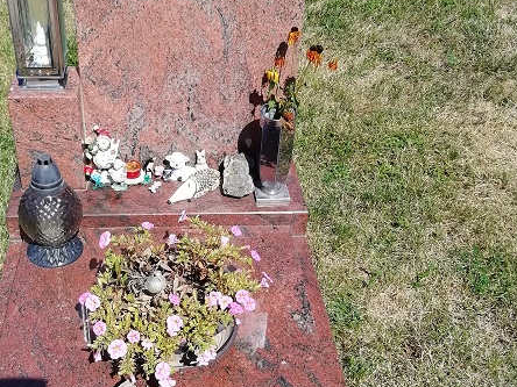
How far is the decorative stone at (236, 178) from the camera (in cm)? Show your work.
Edge pixels: (237, 153), (237, 198)
Actual size ≈ 12.6 cm
Size in pixels = 198 − 153 = 45 px
Focal length ≈ 700 px
Depth = focal length × actual size / size in pixels = 700 × 12.6 / 45 = 196.0 cm
